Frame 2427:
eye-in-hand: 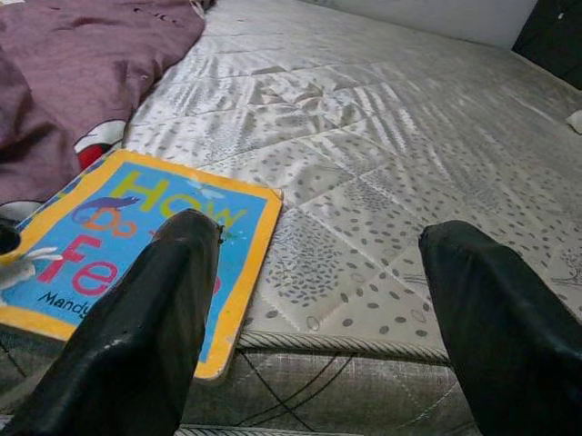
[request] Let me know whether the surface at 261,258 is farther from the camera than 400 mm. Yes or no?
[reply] no
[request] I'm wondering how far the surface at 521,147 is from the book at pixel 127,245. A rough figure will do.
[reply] roughly 638 mm
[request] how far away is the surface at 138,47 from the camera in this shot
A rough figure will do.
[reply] roughly 498 mm
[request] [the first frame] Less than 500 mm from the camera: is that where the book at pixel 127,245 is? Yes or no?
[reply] yes
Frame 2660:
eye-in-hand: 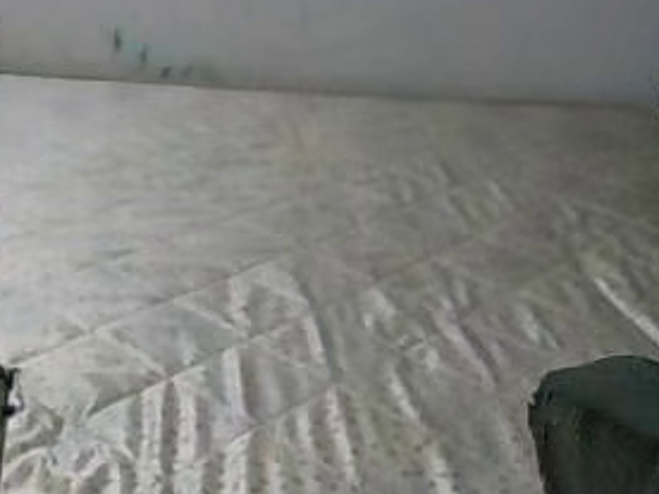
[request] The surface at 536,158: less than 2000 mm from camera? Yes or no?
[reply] yes
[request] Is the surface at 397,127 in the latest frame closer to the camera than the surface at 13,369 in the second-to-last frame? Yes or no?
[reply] no
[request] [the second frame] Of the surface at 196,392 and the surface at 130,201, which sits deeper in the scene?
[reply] the surface at 130,201
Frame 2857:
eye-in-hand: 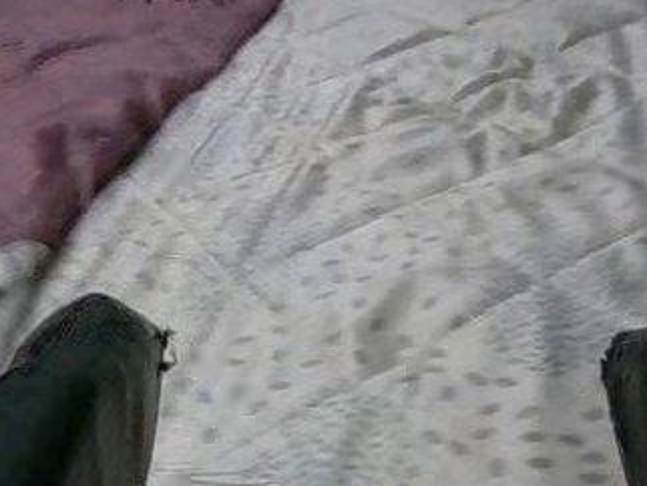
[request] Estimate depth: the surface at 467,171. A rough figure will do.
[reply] roughly 450 mm
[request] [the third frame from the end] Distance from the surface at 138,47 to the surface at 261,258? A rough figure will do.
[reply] roughly 387 mm
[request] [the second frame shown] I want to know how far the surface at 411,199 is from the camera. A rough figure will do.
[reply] roughly 1171 mm
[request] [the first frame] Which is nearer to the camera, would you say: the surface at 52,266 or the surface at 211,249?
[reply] the surface at 211,249
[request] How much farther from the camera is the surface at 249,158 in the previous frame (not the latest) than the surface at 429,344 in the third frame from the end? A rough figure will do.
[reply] 964 mm
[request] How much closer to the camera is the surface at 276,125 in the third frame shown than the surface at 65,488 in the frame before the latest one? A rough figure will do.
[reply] 96 mm
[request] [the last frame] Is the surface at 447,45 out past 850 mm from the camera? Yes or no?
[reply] no
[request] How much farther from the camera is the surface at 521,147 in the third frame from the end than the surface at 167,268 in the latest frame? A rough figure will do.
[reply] 205 mm
